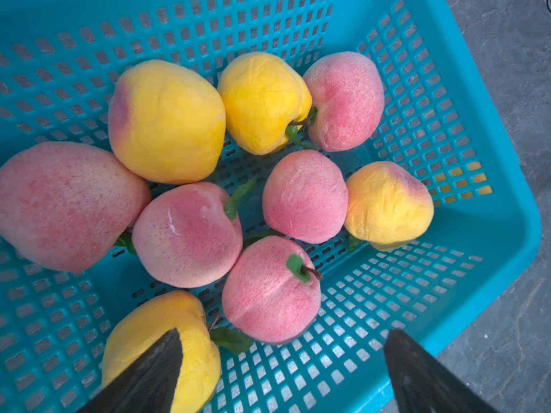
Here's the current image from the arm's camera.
**Of the point at (15, 196) and the point at (228, 102), which is a longer way from the camera?**
The point at (228, 102)

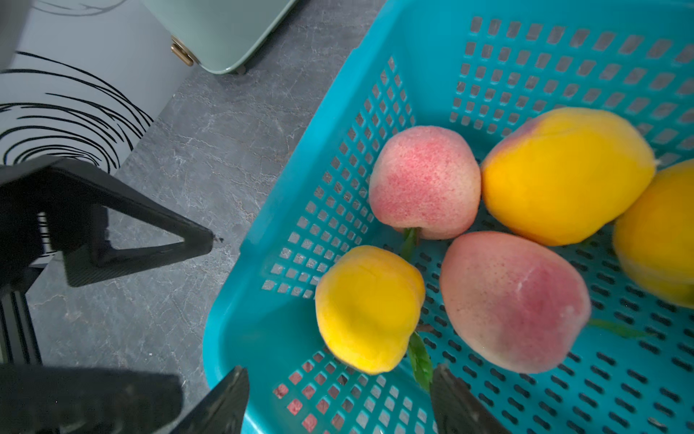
**Of the point at (234, 29) and the point at (323, 403), which is a longer way from the camera?**
The point at (234, 29)

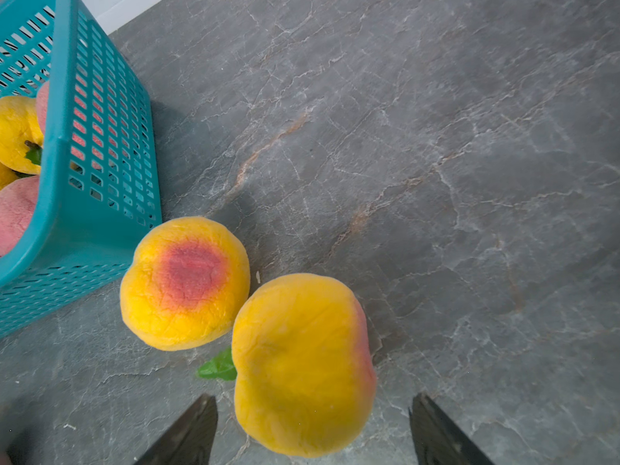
**Of the point at (510, 81) and the point at (374, 434), which is a longer way from the camera?**
The point at (510, 81)

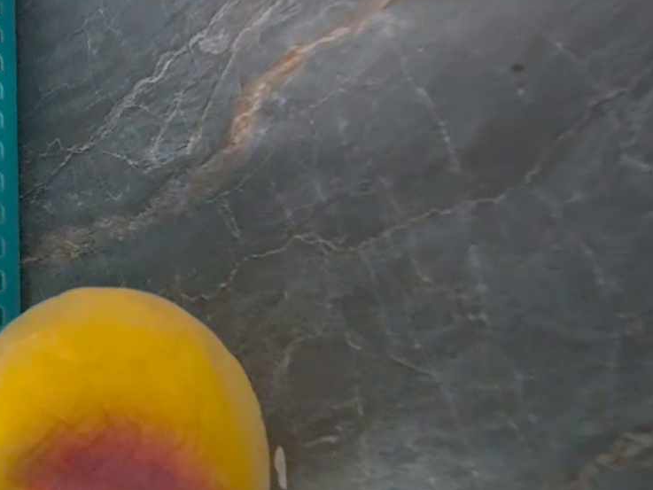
**Of the point at (378, 32) and the point at (615, 449), which is a longer way from the camera?**
The point at (378, 32)

